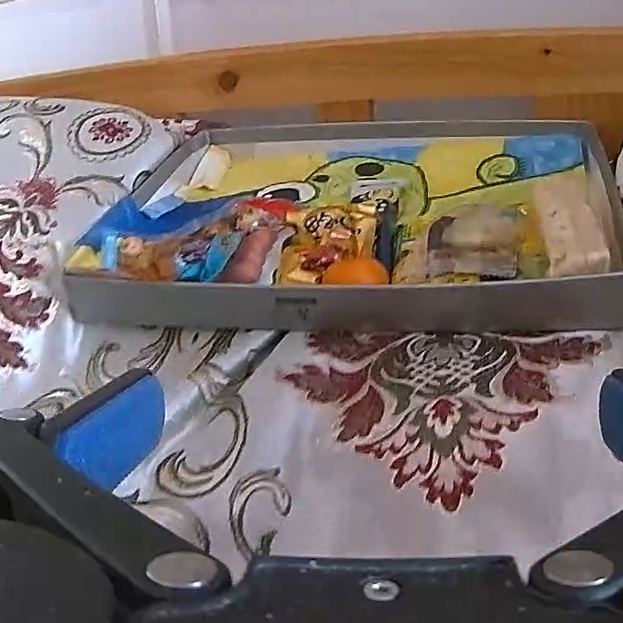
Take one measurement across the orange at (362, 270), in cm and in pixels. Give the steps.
True size ~ 3.5 cm
Edges: (326, 270), (385, 270)
Apparent size = 385 - 326 = 59 px
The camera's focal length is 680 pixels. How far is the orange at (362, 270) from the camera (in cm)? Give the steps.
Depth = focal length * true size / apparent size = 680 * 3.5 / 59 = 40.3 cm
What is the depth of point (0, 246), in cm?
43.5
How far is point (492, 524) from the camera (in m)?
0.278
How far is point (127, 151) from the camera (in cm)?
53.2
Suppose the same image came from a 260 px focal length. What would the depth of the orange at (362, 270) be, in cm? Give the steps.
Depth = focal length * true size / apparent size = 260 * 3.5 / 59 = 15.4 cm
